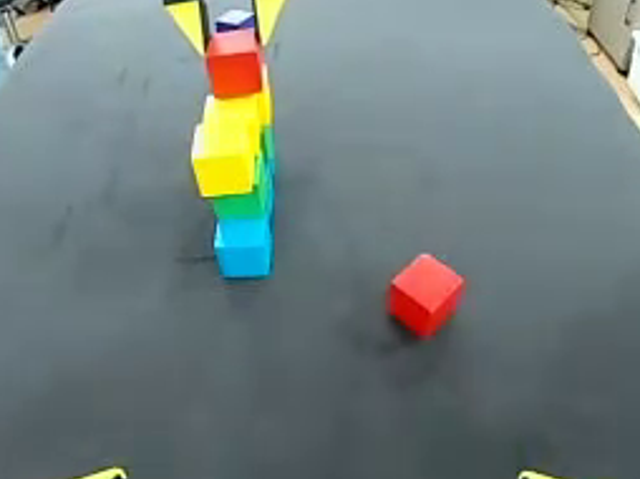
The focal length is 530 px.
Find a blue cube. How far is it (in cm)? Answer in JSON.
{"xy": [240, 238], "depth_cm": 31.8}
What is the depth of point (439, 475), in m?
0.257
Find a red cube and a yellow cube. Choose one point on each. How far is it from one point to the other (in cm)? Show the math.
Red cube: at (427, 293), depth: about 29.1 cm
Yellow cube: at (225, 155), depth: about 27.8 cm
Gap in the image plane: about 13.4 cm
Depth gap = 29.1 - 27.8 = 1.3 cm
Straight-line distance = sqrt(gap in the image plane^2 + depth gap^2) = sqrt(13.4^2 + 1.3^2) = 13.5 cm
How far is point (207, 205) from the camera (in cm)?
37.7
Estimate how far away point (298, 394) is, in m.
0.289
